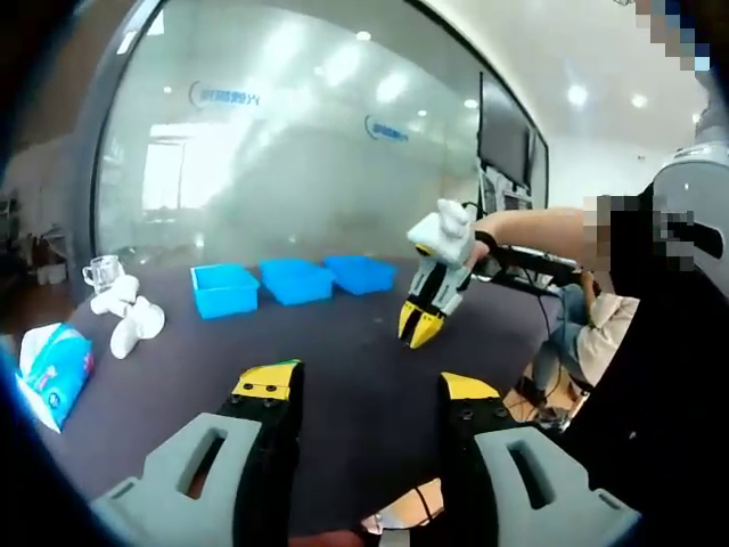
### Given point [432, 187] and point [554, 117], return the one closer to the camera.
Point [432, 187]

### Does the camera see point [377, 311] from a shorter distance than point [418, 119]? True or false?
True

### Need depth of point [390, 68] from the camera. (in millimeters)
816 millimeters

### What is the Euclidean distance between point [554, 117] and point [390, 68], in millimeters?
2603 millimeters

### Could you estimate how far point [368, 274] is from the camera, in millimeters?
540 millimeters

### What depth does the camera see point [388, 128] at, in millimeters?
898 millimeters

